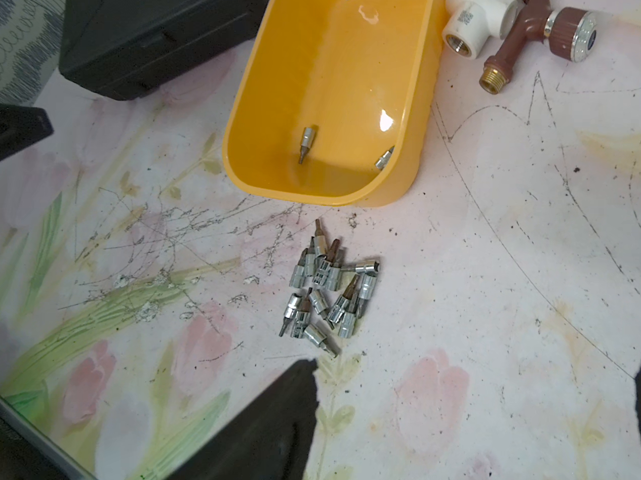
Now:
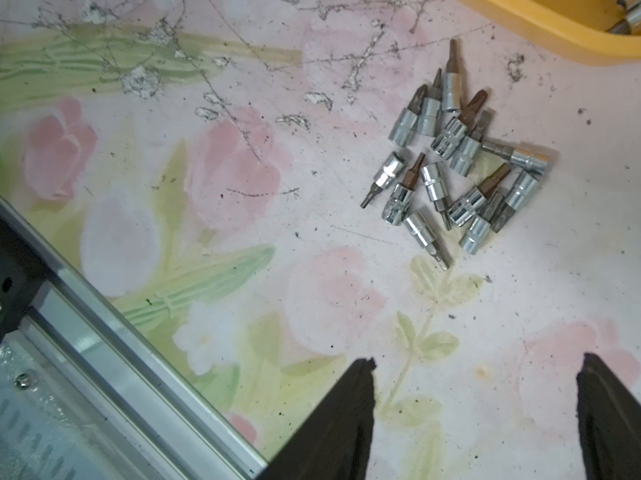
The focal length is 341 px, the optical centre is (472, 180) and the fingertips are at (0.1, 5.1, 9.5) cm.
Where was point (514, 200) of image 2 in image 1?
[365, 294]
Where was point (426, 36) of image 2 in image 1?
[304, 222]
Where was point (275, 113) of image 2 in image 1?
[227, 298]
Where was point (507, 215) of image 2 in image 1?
[362, 304]
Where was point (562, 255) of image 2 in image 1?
[402, 317]
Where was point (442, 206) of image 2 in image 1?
[325, 314]
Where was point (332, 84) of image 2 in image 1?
[258, 268]
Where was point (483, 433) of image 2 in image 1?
[385, 479]
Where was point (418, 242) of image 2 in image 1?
[315, 345]
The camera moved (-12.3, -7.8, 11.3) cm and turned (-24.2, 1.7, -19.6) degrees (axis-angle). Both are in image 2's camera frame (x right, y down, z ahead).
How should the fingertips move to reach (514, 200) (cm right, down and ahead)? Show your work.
In image 1: (365, 294)
Lens distortion: small
Without the rotation = (365, 294) rotated by (24.2, -1.7, 19.6) degrees = (350, 106)
Disparity in x = 350 - 514 = -164 px
Pixels from centre = 350 - 472 = -122 px
Depth = (focal length * move right - pixels from centre * move ahead) / disparity = (341 * (-12.3) - (-122) * 11.3) / (-164) = (-4194.3 - (-1378.6)) / (-164) = -2815.7 / (-164) = 17.2 cm
Right of the camera = (x - centre x) * depth / focal length = (514 - 472) * 17.2 / 341 = 2.1 cm
Down from the camera = (y - centre y) * depth / focal length = (200 - 180) * 17.2 / 341 = 1.0 cm
From the fingertips = (right, down, depth) - fingertips = (2.1, 1.0, 17.2) - (0.1, 5.1, 9.5) = (2.0, -4.1, 7.7) cm
Would closing now pinch that exact spot? no
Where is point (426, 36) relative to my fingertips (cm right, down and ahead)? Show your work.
In image 1: (304, 222)
Lens distortion: small
Without the rotation = (304, 222) rotated by (24.2, -1.7, 19.6) degrees = (299, 9)
Disparity in x = 299 - 426 = -127 px
Pixels from centre = 299 - 472 = -173 px
Depth = (focal length * move right - pixels from centre * move ahead) / disparity = (341 * (-12.3) - (-173) * 11.3) / (-127) = (-4194.3 - (-1954.9)) / (-127) = -2239.4 / (-127) = 17.6 cm
Right of the camera: about -2.4 cm
Down from the camera: about -6.9 cm
From the fingertips = (right, down, depth) - fingertips = (-2.4, -6.9, 17.6) - (0.1, 5.1, 9.5) = (-2.5, -12.0, 8.1) cm
Would closing now pinch that exact spot? no
